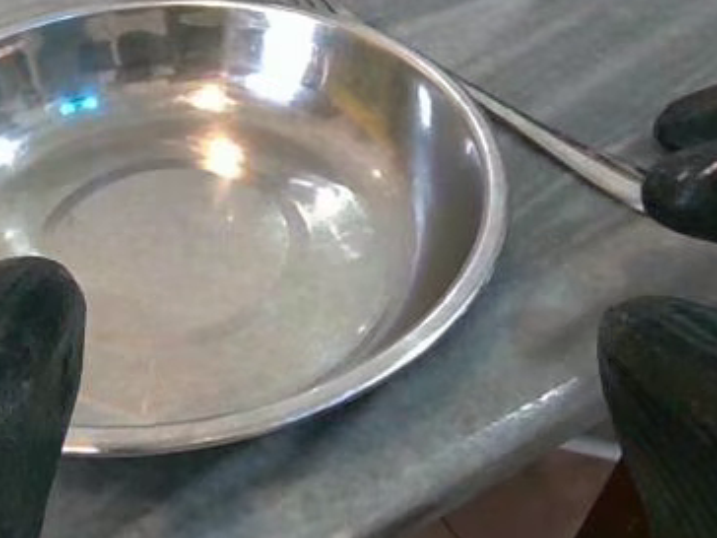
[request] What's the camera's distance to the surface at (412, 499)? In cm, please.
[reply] 16.2 centimeters
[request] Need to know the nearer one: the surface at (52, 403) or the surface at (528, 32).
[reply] the surface at (52, 403)
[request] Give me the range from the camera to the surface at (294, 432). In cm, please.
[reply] 16.9 centimeters
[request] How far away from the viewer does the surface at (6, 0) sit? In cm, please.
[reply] 29.5 centimeters
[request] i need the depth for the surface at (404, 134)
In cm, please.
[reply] 21.7 centimeters
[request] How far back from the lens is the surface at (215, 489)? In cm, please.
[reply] 15.8 centimeters
